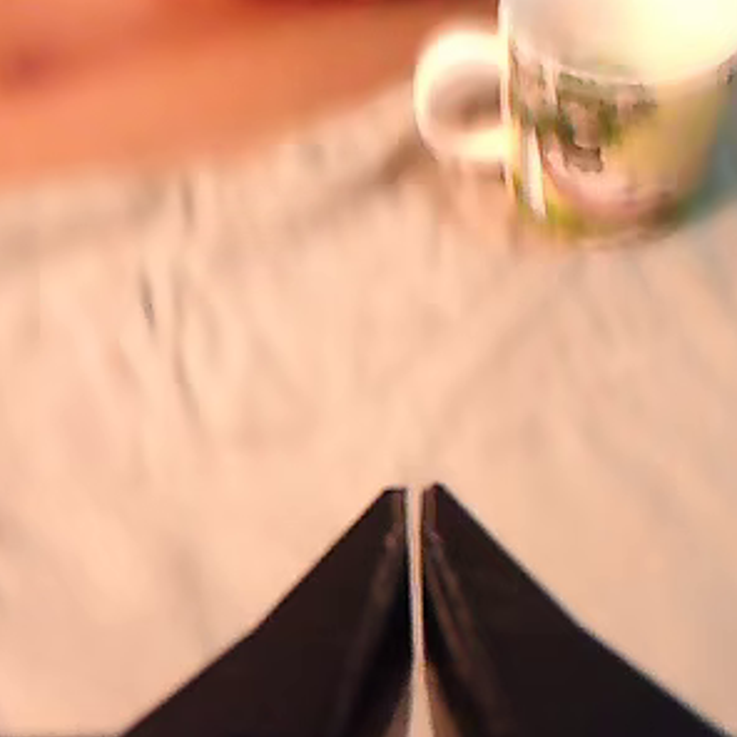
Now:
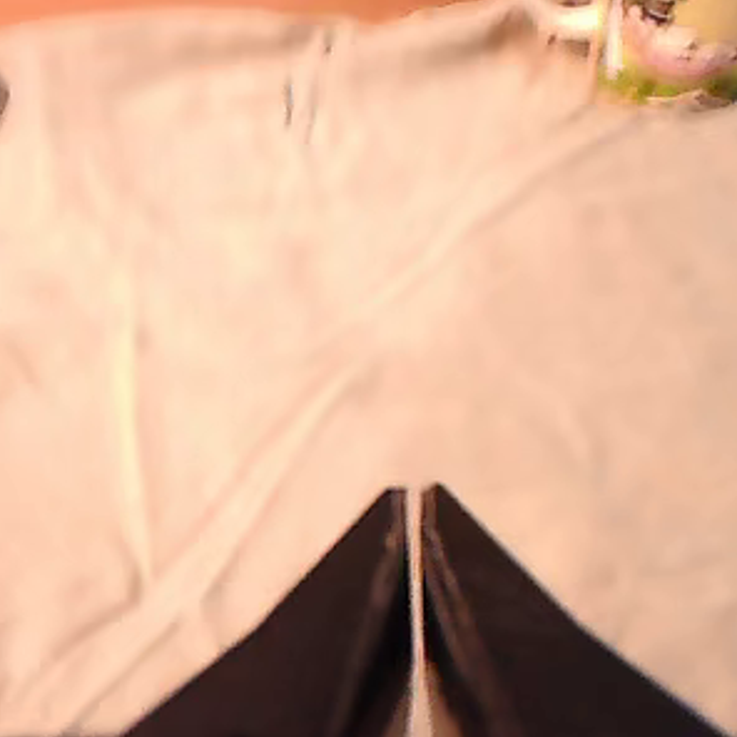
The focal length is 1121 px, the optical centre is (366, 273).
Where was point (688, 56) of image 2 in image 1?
[625, 199]
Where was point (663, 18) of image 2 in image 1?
[590, 166]
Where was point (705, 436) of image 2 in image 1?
out of view
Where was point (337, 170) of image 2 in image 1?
[219, 408]
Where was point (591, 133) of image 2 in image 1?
[520, 297]
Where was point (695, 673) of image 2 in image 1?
out of view
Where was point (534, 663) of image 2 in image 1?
on the gripper
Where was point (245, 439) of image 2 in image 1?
out of view
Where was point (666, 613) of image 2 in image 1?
out of view
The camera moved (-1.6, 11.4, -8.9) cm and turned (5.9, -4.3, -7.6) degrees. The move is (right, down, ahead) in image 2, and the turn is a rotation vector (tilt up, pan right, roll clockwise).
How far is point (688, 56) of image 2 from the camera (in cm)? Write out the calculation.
Same point in image 1: (625, 199)
Lens distortion: small
Corrected for the turn = (625, 199) rotated by (-5.9, 4.3, 7.6) degrees = (715, 355)
Disparity in y = 355 - 56 = 299 px
Pixels from centre = 355 - 273 = 82 px
Depth = (focal length * move down - pixels from centre * move ahead) / disparity = (1121 * 11.4 - 82 * (-8.9)) / 299 = (12779.4 - (-729.8)) / 299 = 13509.2 / 299 = 45.2 cm
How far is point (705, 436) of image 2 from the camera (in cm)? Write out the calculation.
Same point in image 1: out of view, so can't triangulate
Depth by eye: about 34.3 cm
